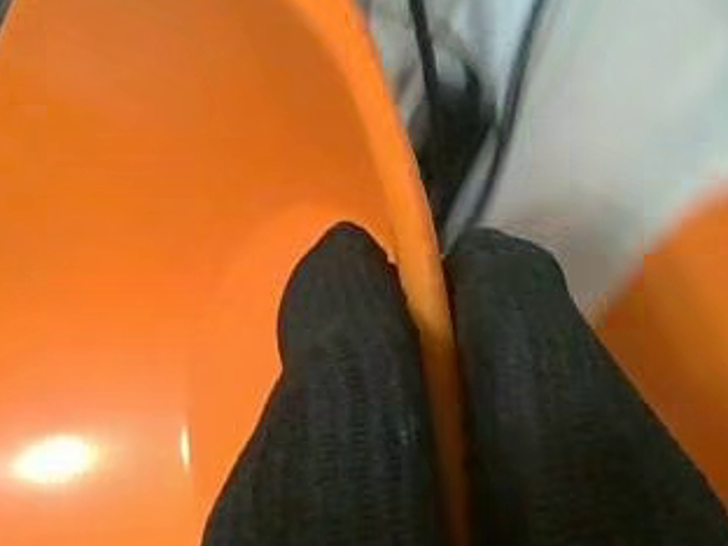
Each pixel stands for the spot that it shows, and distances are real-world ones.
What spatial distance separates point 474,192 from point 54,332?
26.5cm

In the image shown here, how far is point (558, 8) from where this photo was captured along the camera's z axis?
0.44 m

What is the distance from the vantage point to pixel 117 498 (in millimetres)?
231

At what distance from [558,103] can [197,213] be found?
243 mm

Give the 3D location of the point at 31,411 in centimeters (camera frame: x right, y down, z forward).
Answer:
(-8.5, 3.6, 24.0)

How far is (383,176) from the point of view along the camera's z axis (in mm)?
88

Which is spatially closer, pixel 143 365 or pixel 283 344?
pixel 283 344

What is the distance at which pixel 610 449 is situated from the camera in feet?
0.22

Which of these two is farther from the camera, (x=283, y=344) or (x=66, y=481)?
(x=66, y=481)

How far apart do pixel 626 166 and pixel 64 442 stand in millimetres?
203

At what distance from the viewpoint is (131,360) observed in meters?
0.23

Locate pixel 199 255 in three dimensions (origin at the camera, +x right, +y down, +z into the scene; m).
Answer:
(-0.036, -0.004, 0.208)

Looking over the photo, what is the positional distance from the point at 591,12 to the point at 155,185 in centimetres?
26.3

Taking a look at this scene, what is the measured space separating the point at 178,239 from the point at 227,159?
35 millimetres

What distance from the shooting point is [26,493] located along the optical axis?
0.24m

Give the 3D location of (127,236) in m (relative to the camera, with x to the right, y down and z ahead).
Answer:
(-0.055, -0.008, 0.217)

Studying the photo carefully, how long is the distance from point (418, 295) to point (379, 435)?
1.8cm

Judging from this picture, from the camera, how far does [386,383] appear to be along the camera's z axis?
71 millimetres

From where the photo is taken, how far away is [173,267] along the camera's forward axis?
0.21 metres

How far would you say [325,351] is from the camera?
0.07 metres
